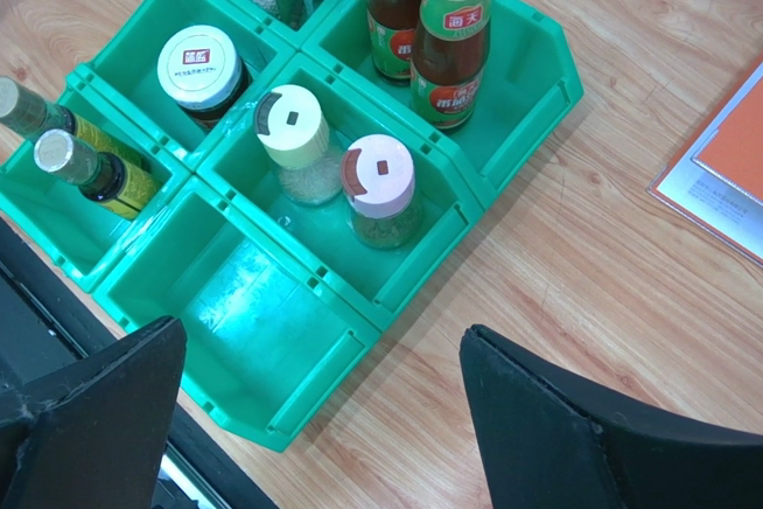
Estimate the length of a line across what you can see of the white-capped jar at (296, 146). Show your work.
Physical size ~ 4.5 cm
Opposite edges: (271, 159), (330, 130)
Size in the image = sqrt((330 - 271)**2 + (159 - 130)**2) = 66 px
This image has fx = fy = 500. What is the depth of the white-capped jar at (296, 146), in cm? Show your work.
Distance from the camera = focal length * physical size / size in the image = 500 * 4.5 / 66 = 34.1 cm
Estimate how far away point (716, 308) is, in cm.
37.4
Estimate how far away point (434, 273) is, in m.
0.413
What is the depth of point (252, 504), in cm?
41.8
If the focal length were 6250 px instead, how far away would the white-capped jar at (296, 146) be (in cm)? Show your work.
Distance from the camera = focal length * physical size / size in the image = 6250 * 4.5 / 66 = 426.1 cm
